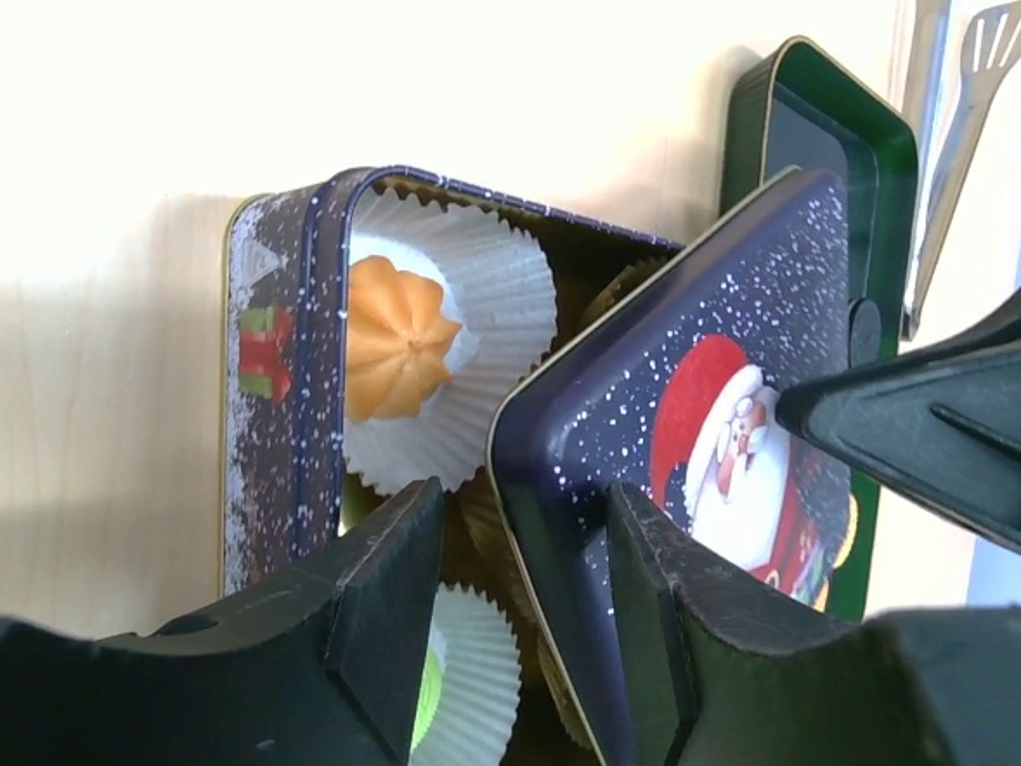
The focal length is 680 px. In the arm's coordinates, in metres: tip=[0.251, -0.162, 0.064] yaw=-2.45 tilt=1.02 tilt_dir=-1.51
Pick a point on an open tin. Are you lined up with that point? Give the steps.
Open tin: at (267, 394)
Going straight down, the gripper lands at: (522, 494)
Error right in the picture ~ -0.050 m
Error up in the picture ~ 0.026 m
Picture right, in the arm's axes = (cos(yaw), sin(yaw)) = (cos(-2.45), sin(-2.45)) = (-0.770, -0.638)
Picture up, in the arm's axes = (-sin(yaw), cos(yaw)) = (0.638, -0.770)
Move = error right * picture right + error up * picture up = -0.050 * (-0.770, -0.638) + 0.026 * (0.638, -0.770) = (0.055, 0.012) m
Goal = tip + move = (0.251, -0.162) + (0.055, 0.012) = (0.306, -0.150) m
Length of the move = sqrt(0.055**2 + 0.012**2) = 0.056 m
Lined up (within 0.02 m)? 0.056 >= 0.02, so no
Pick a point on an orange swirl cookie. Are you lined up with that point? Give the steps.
Orange swirl cookie: at (399, 338)
Going straight down, the gripper lands at: (522, 494)
Error right in the picture ~ -0.017 m
Error up in the picture ~ 0.035 m
Picture right, in the arm's axes = (cos(yaw), sin(yaw)) = (cos(-2.45), sin(-2.45)) = (-0.770, -0.638)
Picture up, in the arm's axes = (-sin(yaw), cos(yaw)) = (0.638, -0.770)
Move = error right * picture right + error up * picture up = -0.017 * (-0.770, -0.638) + 0.035 * (0.638, -0.770) = (0.035, -0.016) m
Goal = tip + move = (0.251, -0.162) + (0.035, -0.016) = (0.286, -0.178) m
Length of the move = sqrt(0.035**2 + (-0.016)**2) = 0.038 m
Lined up (within 0.02 m)? 0.038 >= 0.02, so no
